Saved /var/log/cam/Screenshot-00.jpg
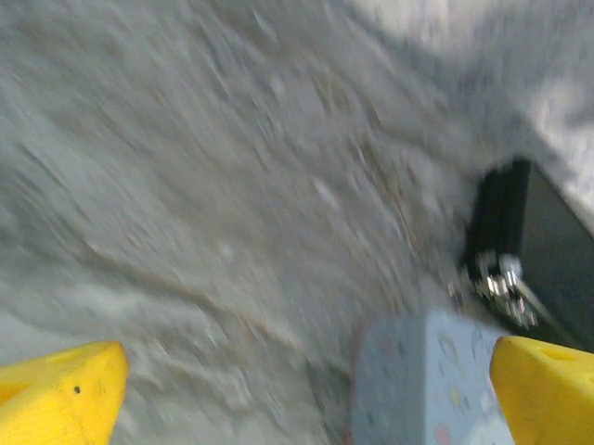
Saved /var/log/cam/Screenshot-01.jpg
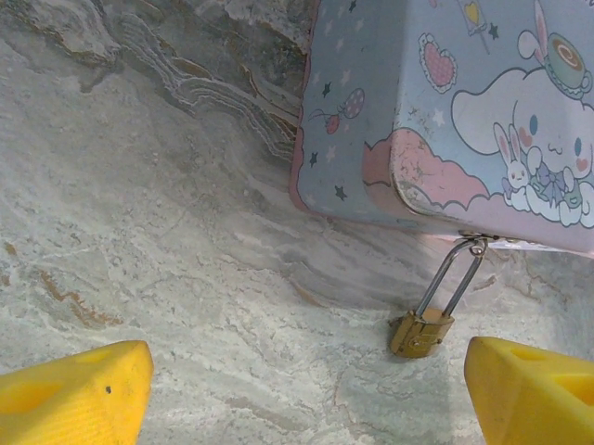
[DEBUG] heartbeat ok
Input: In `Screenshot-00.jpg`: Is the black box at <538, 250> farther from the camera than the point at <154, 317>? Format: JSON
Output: {"estimate": true}
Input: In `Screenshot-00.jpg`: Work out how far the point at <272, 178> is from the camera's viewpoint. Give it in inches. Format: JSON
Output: {"estimate_in": 12.0}
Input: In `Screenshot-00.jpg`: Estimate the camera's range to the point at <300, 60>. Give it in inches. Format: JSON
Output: {"estimate_in": 14.6}
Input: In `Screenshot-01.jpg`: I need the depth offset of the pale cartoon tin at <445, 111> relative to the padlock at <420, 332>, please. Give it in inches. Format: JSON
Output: {"estimate_in": -2.8}
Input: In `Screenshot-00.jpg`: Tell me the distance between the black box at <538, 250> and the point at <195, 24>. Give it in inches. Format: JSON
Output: {"estimate_in": 16.1}
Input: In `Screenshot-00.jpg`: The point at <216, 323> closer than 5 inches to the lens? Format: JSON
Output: {"estimate": false}
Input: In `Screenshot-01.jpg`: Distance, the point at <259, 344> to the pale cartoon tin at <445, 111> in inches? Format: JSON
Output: {"estimate_in": 4.9}
